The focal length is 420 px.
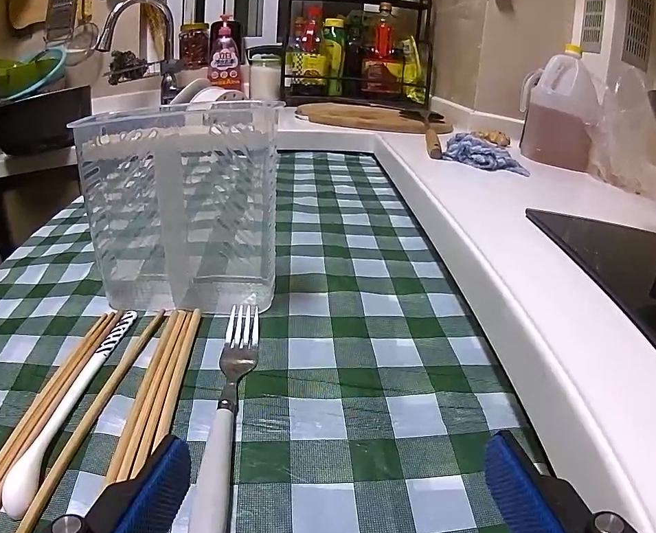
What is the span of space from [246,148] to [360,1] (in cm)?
105.8

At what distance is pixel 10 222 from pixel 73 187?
0.21m

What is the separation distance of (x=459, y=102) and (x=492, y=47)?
17.4cm

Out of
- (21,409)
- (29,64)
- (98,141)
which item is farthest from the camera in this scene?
(29,64)

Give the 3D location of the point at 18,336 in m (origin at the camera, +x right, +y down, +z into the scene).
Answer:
(-0.250, 0.046, 0.270)

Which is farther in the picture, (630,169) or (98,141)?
(630,169)

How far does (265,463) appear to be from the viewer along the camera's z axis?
194 millimetres

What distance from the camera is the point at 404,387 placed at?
0.25 metres

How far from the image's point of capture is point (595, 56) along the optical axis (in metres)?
0.67

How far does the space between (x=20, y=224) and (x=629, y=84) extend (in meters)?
1.24

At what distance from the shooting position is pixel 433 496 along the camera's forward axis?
0.587 ft

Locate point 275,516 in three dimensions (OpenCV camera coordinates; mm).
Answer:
(-25, 113, 168)

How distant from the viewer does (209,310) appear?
12.23 inches

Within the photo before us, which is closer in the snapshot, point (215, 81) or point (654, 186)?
point (654, 186)

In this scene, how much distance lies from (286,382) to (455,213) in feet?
0.75

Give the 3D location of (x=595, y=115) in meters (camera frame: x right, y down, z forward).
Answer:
(0.491, -0.304, 0.640)

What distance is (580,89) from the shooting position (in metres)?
0.63

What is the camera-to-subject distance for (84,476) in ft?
0.57

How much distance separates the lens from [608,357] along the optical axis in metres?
0.20

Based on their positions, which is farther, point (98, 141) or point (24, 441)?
point (98, 141)

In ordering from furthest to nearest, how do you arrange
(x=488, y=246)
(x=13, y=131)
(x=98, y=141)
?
(x=13, y=131) → (x=488, y=246) → (x=98, y=141)

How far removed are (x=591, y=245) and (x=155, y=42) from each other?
1.33 meters

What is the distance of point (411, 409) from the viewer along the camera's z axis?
23.3 centimetres
